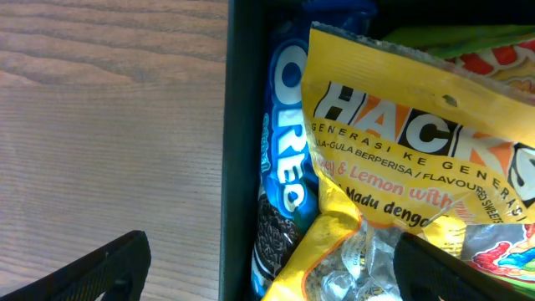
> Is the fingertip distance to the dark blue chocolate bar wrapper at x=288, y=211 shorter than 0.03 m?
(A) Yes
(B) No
B
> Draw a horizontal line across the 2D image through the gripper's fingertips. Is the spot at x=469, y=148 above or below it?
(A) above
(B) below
A
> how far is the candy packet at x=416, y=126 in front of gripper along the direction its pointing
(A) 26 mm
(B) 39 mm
A
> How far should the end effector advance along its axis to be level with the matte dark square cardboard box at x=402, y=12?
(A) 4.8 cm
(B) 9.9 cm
B
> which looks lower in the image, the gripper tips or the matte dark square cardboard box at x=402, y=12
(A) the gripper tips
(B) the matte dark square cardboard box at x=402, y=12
A
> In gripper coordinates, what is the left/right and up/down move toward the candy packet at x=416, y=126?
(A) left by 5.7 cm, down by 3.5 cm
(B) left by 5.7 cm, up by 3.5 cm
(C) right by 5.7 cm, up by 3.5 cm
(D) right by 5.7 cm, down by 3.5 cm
C
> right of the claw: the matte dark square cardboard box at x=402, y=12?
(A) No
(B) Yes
B
